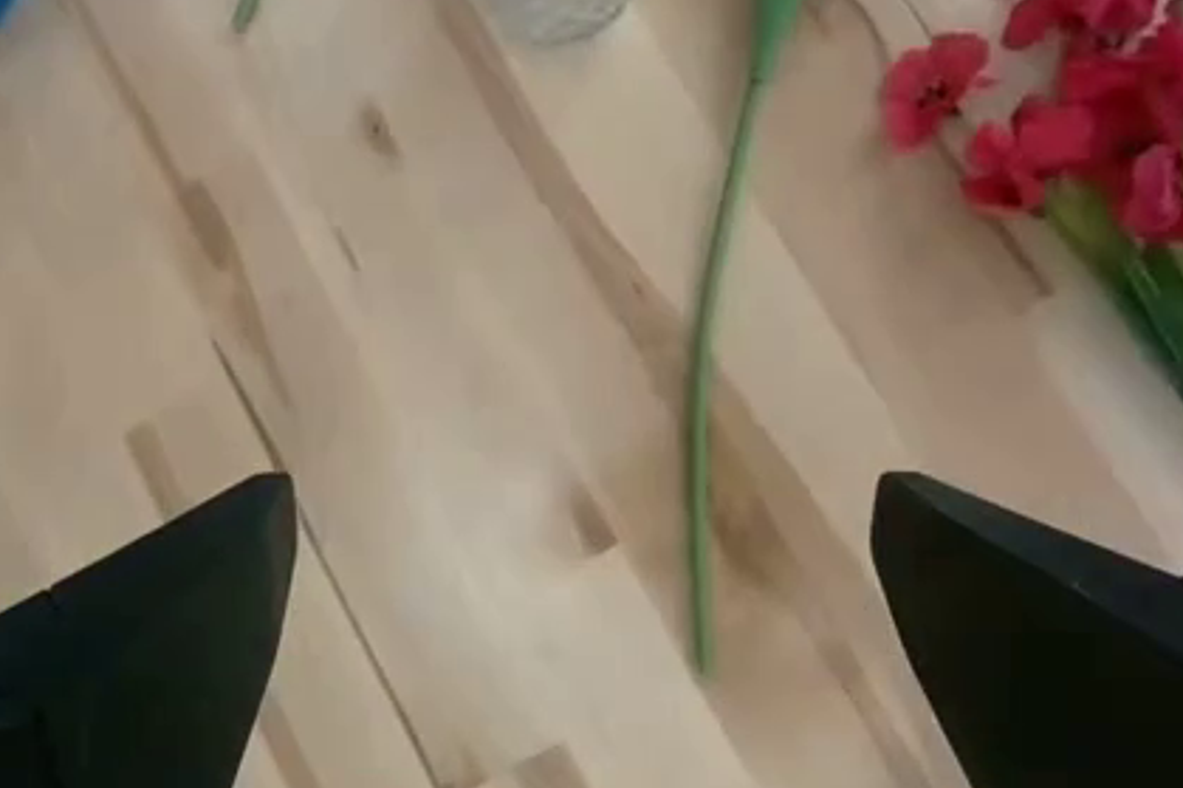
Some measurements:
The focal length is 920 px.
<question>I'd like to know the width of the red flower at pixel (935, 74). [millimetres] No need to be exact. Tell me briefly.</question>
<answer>Looks like 23 mm.</answer>
